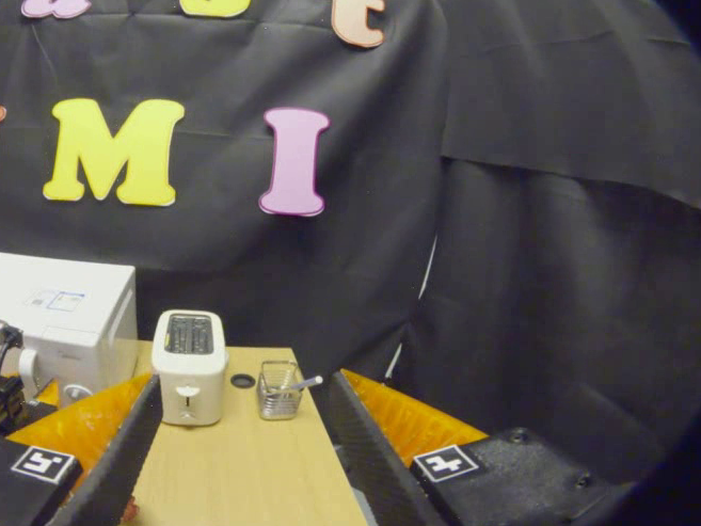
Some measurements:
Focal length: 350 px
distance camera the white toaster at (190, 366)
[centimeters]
46.6 cm
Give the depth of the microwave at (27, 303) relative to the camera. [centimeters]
32.9 cm
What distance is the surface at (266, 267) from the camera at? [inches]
34.4 in
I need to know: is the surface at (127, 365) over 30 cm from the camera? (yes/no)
yes
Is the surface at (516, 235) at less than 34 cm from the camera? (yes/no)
no
